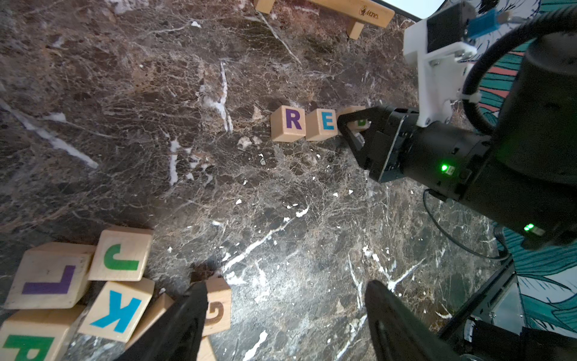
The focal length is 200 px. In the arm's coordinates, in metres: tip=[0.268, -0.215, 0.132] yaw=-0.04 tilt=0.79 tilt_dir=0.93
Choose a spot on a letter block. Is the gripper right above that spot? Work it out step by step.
Letter block: at (123, 248)
Spot straight below the gripper: (223, 249)
Gap right in the picture ≈ -0.075 m
Gap up in the picture ≈ 0.011 m
Picture right, in the arm's axes = (cos(yaw), sin(yaw)) = (cos(-0.04), sin(-0.04)) = (0.999, -0.040)
Picture up, in the arm's axes = (-sin(yaw), cos(yaw)) = (0.040, 0.999)
Move = gap right × picture right + gap up × picture up = -0.075 × (0.999, -0.040) + 0.011 × (0.040, 0.999) = (-0.074, 0.014) m
New position = tip + move = (0.268, -0.215) + (-0.074, 0.014) = (0.194, -0.201) m
Distance to move = √((-0.074)² + 0.014²) = 0.075 m
Lined up (within 0.02 m)? 0.075 ≥ 0.02, so no
